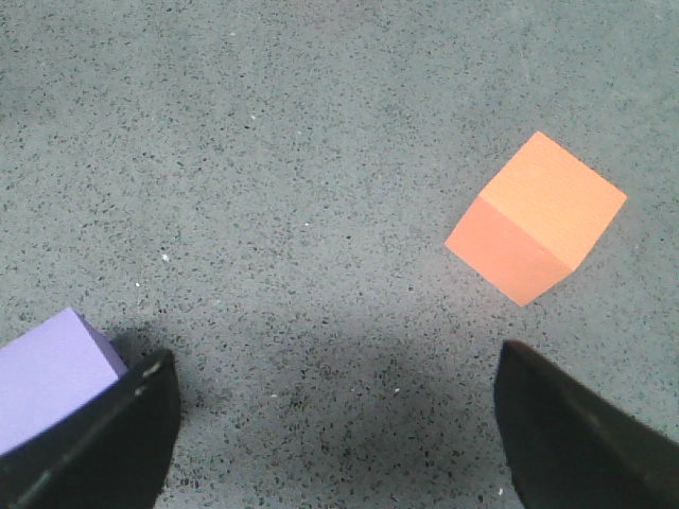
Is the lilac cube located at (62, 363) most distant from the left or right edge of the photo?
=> right
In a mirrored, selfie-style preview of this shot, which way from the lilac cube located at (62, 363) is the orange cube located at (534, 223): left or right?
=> left
